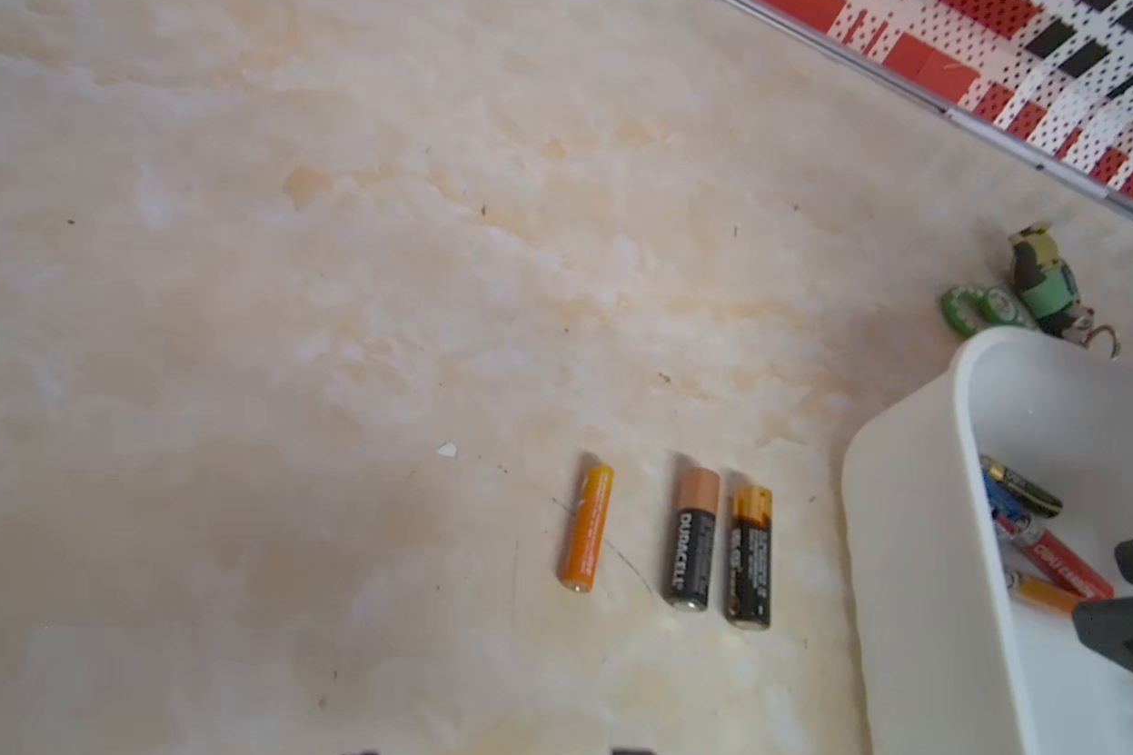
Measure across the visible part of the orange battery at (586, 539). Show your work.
Actual span ≈ 4.3 cm
Edges: (574, 590), (604, 466)
Span in the image = √((604 - 574)² + (590 - 466)²) = 128 px
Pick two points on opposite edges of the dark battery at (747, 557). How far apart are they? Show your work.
Actual span ≈ 5.0 cm
Edges: (747, 627), (748, 485)
Span in the image = √((748 - 747)² + (627 - 485)²) = 142 px
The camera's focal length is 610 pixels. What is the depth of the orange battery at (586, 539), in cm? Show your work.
Depth = focal length × actual span / span in the image = 610 × 4.3 / 128 = 20.5 cm
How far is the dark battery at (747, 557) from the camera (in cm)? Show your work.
Depth = focal length × actual span / span in the image = 610 × 5.0 / 142 = 21.5 cm
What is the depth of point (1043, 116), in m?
0.456
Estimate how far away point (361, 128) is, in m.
0.256
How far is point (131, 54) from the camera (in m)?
0.235
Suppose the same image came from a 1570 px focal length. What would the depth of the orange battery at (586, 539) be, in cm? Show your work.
Depth = focal length × actual span / span in the image = 1570 × 4.3 / 128 = 52.7 cm
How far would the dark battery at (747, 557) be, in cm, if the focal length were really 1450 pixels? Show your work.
Depth = focal length × actual span / span in the image = 1450 × 5.0 / 142 = 51.1 cm
